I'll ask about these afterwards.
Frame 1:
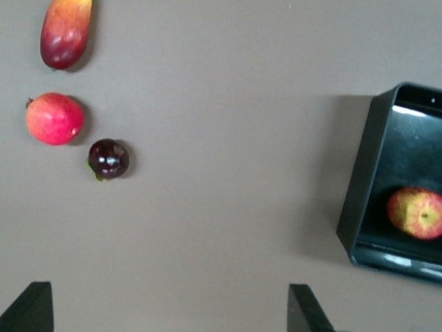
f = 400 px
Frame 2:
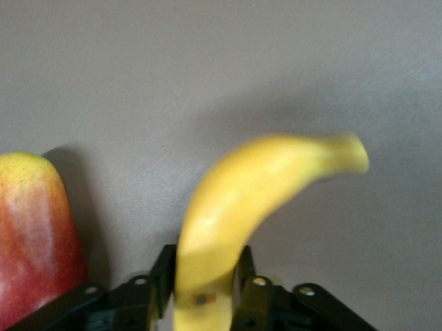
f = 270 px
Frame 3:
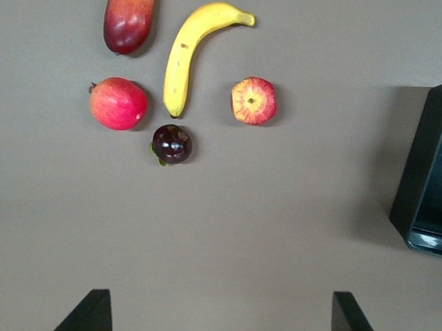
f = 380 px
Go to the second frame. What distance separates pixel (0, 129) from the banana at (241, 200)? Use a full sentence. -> A straight line from pixel (0, 129) to the banana at (241, 200) would be 0.171 meters long.
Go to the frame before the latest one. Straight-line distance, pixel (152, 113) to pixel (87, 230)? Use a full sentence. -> Taking depth into account, pixel (152, 113) and pixel (87, 230) are 0.088 meters apart.
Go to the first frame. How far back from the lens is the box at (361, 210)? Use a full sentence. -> The box at (361, 210) has a depth from the camera of 0.526 meters.
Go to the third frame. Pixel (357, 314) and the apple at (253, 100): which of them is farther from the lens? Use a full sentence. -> Between pixel (357, 314) and the apple at (253, 100), the one lying at greater depth is the apple at (253, 100).
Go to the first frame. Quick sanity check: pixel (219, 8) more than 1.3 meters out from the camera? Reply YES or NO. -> NO
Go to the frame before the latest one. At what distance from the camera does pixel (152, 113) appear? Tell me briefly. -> Along the camera's viewing axis, pixel (152, 113) is 0.168 meters out.
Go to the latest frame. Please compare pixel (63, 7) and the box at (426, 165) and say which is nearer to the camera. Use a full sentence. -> Depth-wise, of pixel (63, 7) and the box at (426, 165), the nearer is the box at (426, 165).
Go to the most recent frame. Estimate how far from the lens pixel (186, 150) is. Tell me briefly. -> Pixel (186, 150) lies at roughly 0.567 meters from the camera.
